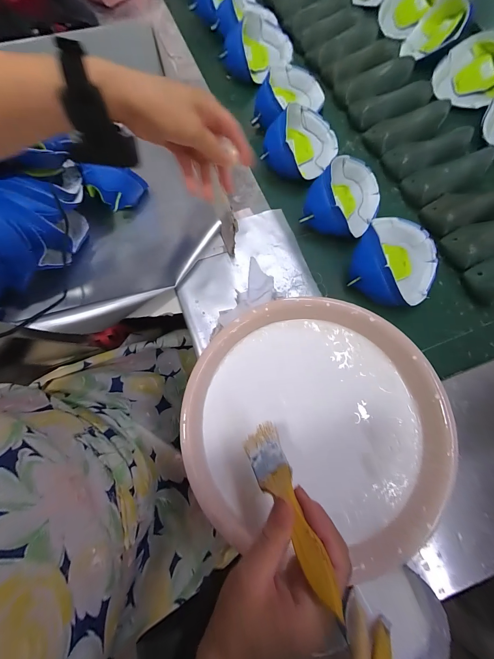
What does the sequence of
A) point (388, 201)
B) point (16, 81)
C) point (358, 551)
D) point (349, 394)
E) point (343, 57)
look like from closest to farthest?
1. point (16, 81)
2. point (358, 551)
3. point (349, 394)
4. point (388, 201)
5. point (343, 57)

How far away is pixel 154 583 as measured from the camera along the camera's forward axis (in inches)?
14.10

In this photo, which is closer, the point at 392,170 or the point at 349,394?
the point at 349,394

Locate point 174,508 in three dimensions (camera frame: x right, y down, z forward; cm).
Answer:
(-10.6, 26.3, 40.6)

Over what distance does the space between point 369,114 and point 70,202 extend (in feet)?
2.271

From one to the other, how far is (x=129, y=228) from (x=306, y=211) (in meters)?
0.363

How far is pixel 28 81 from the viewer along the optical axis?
0.232m

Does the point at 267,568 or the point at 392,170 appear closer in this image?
the point at 267,568

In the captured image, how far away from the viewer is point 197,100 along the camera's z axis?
0.279 meters

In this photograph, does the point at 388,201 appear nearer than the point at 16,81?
No

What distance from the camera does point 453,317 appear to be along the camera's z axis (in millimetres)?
525

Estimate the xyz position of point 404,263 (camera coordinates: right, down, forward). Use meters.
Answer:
(0.308, -0.130, 0.540)

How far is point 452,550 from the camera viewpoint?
375mm

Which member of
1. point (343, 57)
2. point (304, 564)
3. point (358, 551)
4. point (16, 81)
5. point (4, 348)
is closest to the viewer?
point (304, 564)

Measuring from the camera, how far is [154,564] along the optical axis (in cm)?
36.9

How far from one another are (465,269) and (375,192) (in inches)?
9.73

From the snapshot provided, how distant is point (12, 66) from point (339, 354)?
439 mm

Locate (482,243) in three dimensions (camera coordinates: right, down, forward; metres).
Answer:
(0.448, -0.163, 0.526)

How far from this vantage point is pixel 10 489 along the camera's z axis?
0.645 feet

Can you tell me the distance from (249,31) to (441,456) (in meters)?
1.058

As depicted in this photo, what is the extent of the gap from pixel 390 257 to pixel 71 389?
60.1 cm

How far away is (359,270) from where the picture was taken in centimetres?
50.6

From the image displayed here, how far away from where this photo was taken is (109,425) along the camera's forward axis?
40.9 cm
